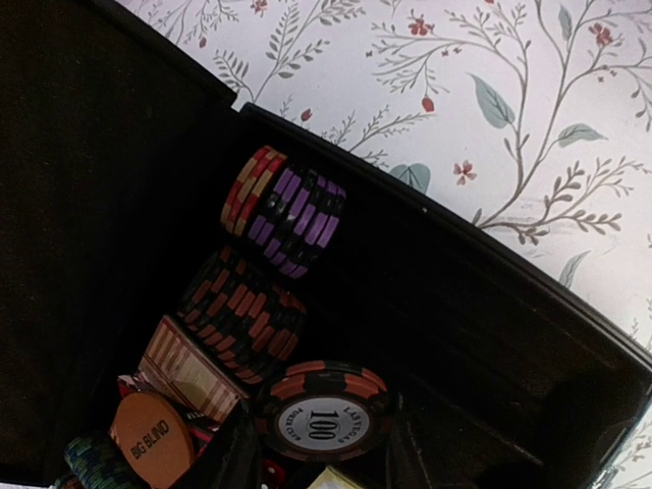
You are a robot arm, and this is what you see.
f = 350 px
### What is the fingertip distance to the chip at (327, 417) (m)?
0.007

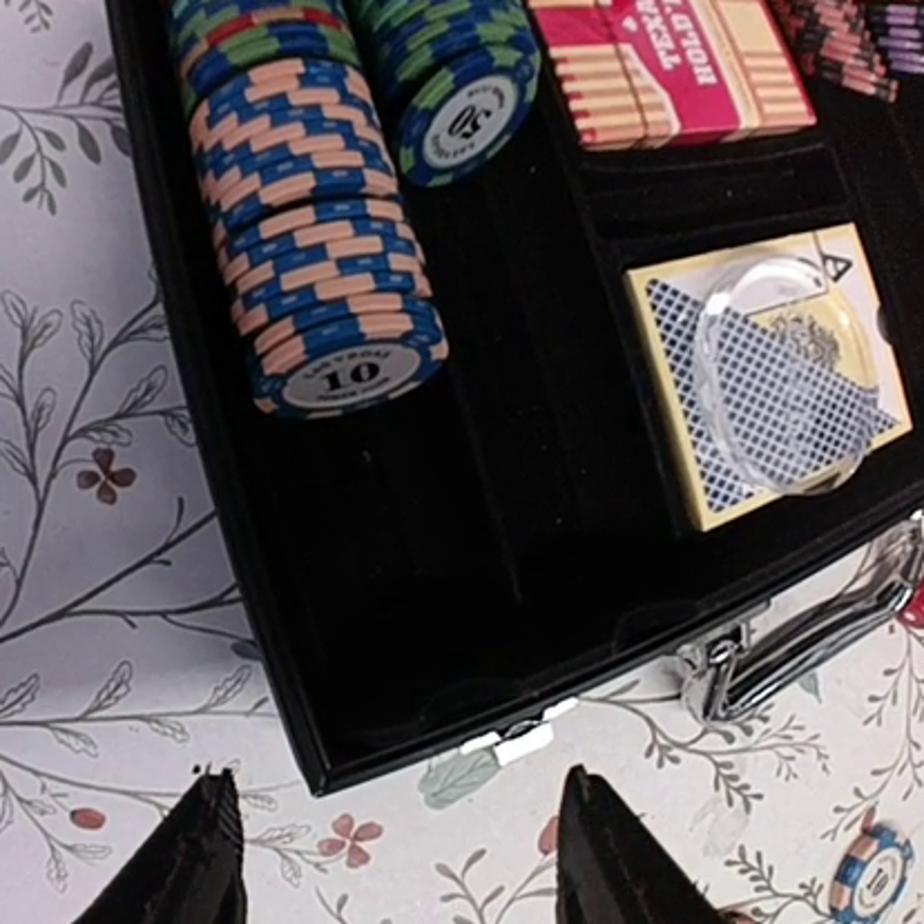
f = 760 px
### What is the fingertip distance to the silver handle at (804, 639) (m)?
0.160

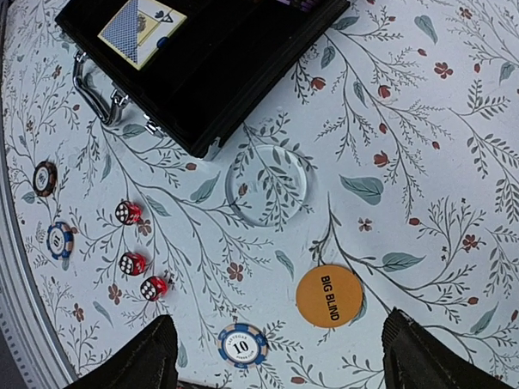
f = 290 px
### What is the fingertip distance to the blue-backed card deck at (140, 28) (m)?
0.272

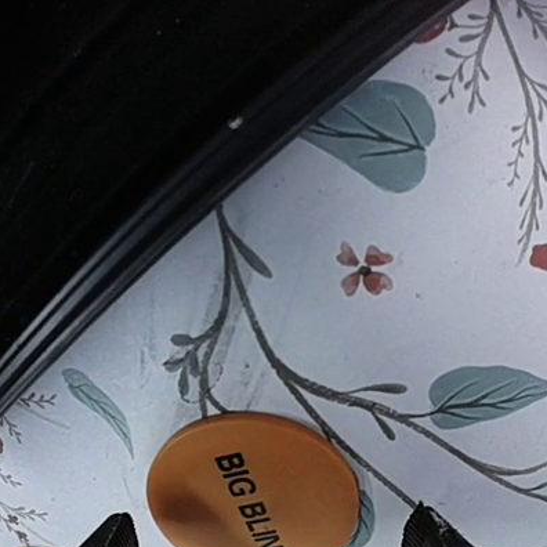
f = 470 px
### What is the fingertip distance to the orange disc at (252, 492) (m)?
0.011

